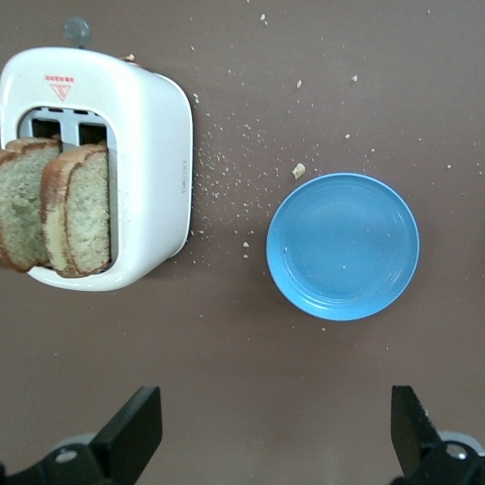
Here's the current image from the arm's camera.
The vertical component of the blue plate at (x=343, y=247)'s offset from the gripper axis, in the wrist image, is 3.0cm up.
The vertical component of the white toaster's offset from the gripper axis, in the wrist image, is 17.6cm up.
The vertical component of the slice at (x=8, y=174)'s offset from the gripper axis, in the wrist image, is 10.6cm up.
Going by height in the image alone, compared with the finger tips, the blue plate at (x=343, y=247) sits higher.
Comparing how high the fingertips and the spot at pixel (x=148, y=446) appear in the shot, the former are higher.
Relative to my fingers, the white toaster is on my left.
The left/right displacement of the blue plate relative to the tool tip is 6.4cm to the right.
